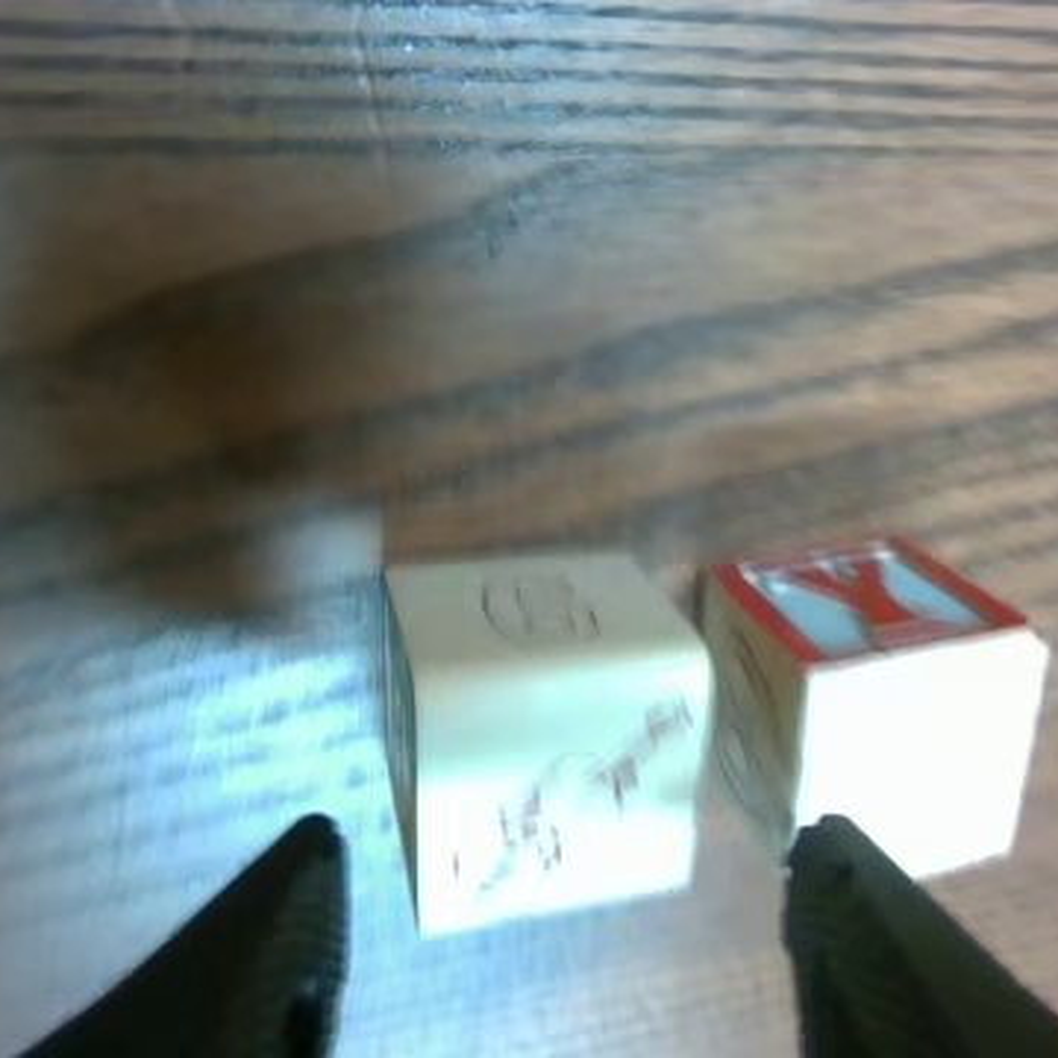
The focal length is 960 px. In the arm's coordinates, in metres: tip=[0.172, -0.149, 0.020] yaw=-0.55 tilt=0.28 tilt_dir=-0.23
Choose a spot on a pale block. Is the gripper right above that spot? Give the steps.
Pale block: at (545, 659)
Going straight down, the gripper lands at: (546, 858)
Gap right in the image ≈ 0.001 m
Gap up in the image ≈ 0.022 m
Image right, in the arm's axes = (cos(yaw), sin(yaw)) = (cos(-0.55), sin(-0.55)) = (0.853, -0.523)
Image up, in the arm's axes = (-sin(yaw), cos(yaw)) = (0.523, 0.853)
Move = gap right · image right + gap up · image up = 0.001 · (0.853, -0.523) + 0.022 · (0.523, 0.853) = (0.012, 0.018) m
Target = tip + move = (0.172, -0.149) + (0.012, 0.018) = (0.184, -0.131) m
Distance to move = √(0.012² + 0.018²) = 0.022 m
Lined up (within 0.02 m)? 0.022 ≥ 0.02, so no
